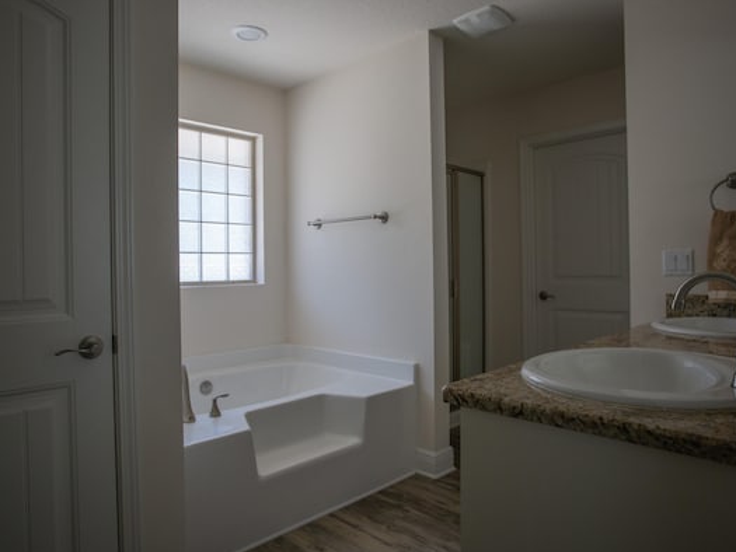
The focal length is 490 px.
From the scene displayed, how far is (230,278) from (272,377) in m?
0.72

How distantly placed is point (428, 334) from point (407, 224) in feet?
2.02

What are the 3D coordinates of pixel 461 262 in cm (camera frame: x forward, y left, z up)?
(364, -68, 10)

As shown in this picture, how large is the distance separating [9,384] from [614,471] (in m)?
1.37

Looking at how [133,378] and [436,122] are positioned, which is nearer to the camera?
[133,378]

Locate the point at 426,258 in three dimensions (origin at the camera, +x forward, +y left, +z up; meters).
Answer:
(2.69, -0.32, 0.10)

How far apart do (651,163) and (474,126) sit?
1916mm

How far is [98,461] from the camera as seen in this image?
1.39 m

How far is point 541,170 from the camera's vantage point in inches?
143

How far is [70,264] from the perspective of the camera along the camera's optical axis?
1348mm

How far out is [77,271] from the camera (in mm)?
1358

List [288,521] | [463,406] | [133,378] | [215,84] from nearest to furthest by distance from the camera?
1. [463,406]
2. [133,378]
3. [288,521]
4. [215,84]

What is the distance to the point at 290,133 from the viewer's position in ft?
11.3

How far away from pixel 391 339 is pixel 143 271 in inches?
65.4

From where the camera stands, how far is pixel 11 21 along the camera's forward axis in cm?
124

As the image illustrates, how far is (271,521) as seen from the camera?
204 cm

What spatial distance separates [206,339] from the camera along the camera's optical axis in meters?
3.07

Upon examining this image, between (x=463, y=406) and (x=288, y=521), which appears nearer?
(x=463, y=406)

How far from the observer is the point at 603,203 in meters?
3.33

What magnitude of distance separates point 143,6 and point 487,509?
167cm

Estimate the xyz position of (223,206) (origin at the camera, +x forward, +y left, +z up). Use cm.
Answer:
(323, 96, 46)

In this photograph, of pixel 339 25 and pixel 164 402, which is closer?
pixel 164 402

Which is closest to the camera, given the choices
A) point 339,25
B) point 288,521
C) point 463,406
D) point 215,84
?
point 463,406
